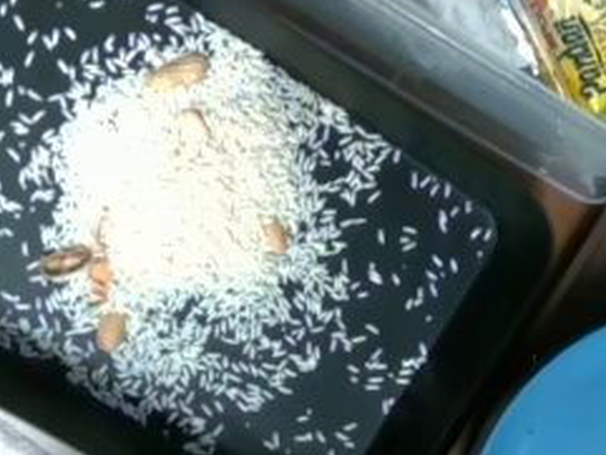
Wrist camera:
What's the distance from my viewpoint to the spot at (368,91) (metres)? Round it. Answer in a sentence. The depth of the spot at (368,91) is 0.37 m.
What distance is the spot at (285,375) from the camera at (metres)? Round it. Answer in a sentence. In camera coordinates, the spot at (285,375) has a depth of 0.37 m.
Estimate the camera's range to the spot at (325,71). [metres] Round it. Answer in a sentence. The z-distance from the camera to the spot at (325,71) is 0.36 m.
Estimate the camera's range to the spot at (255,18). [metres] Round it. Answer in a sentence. The image puts the spot at (255,18) at a depth of 0.36 m.
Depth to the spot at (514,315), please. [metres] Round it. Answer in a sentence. The distance between the lens and the spot at (514,315) is 0.38 m.
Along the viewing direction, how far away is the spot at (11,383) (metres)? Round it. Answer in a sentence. The depth at the spot at (11,383) is 0.35 m.
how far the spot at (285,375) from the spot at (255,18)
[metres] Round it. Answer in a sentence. A string stretched from the spot at (285,375) to the spot at (255,18) would measure 0.16 m.
